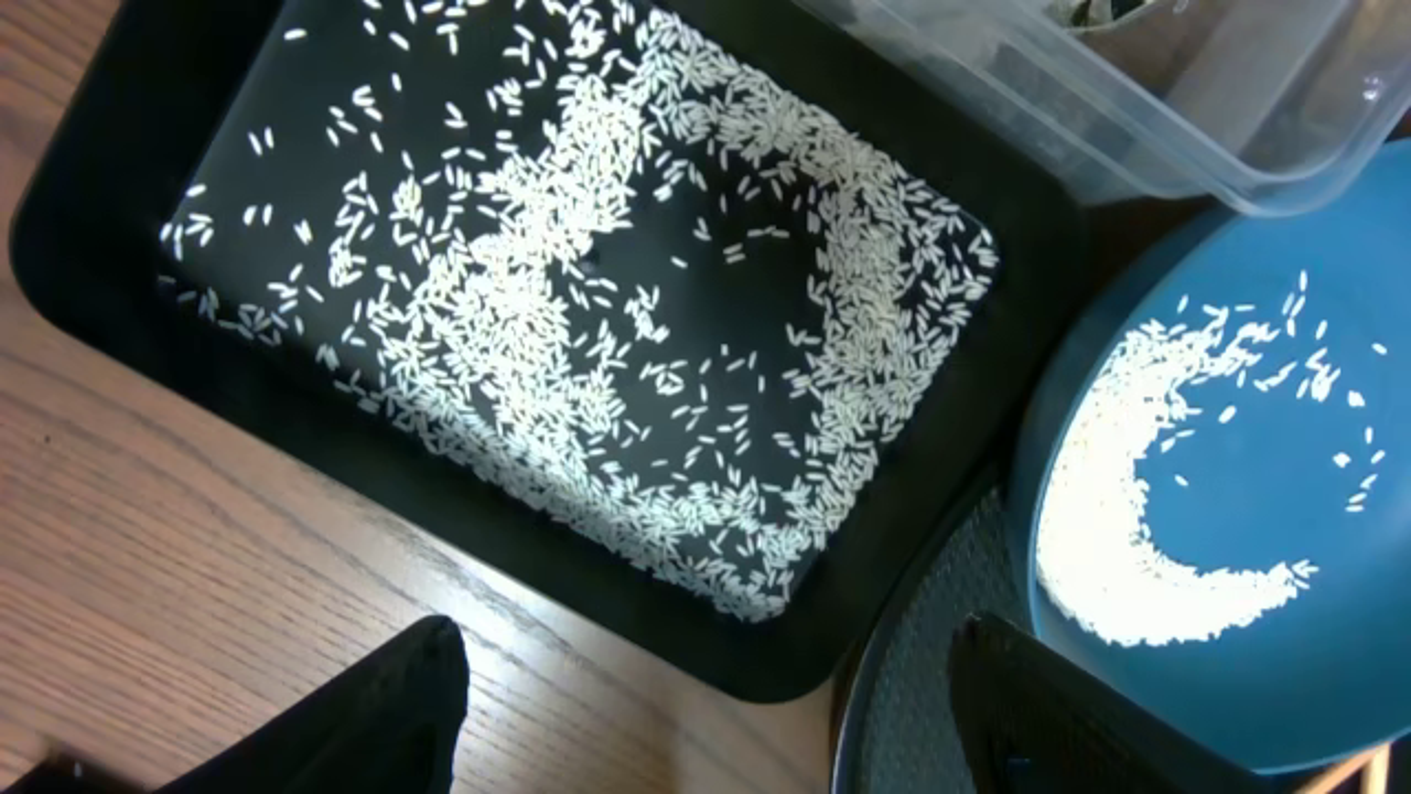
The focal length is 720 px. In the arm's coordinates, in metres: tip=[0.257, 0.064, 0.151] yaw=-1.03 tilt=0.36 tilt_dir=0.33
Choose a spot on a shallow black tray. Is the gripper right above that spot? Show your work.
Shallow black tray: pixel (179, 51)
Going straight down, the gripper lands at: (675, 445)
Error right in the image ~ -0.149 m
Error up in the image ~ 0.122 m
Image right, in the arm's axes = (cos(yaw), sin(yaw)) = (cos(-1.03), sin(-1.03)) = (0.515, -0.857)
Image up, in the arm's axes = (-sin(yaw), cos(yaw)) = (0.857, 0.515)
Move = error right * image right + error up * image up = -0.149 * (0.515, -0.857) + 0.122 * (0.857, 0.515) = (0.028, 0.191) m
New position = tip + move = (0.257, 0.064) + (0.028, 0.191) = (0.285, 0.255) m
Length of the move = sqrt(0.028**2 + 0.191**2) = 0.193 m
Lined up (within 0.02 m)? 0.193 >= 0.02, so no
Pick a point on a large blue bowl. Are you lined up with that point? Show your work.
Large blue bowl: pixel (1286, 693)
Going straight down, the gripper lands at: (675, 445)
Error right in the image ~ 0.232 m
Error up in the image ~ -0.094 m
Image right, in the arm's axes = (cos(yaw), sin(yaw)) = (cos(-1.03), sin(-1.03)) = (0.515, -0.857)
Image up, in the arm's axes = (-sin(yaw), cos(yaw)) = (0.857, 0.515)
Move = error right * image right + error up * image up = 0.232 * (0.515, -0.857) + (-0.094) * (0.857, 0.515) = (0.039, -0.247) m
New position = tip + move = (0.257, 0.064) + (0.039, -0.247) = (0.296, -0.183) m
Length of the move = sqrt(0.039**2 + (-0.247)**2) = 0.250 m
Lined up (within 0.02 m)? 0.250 >= 0.02, so no
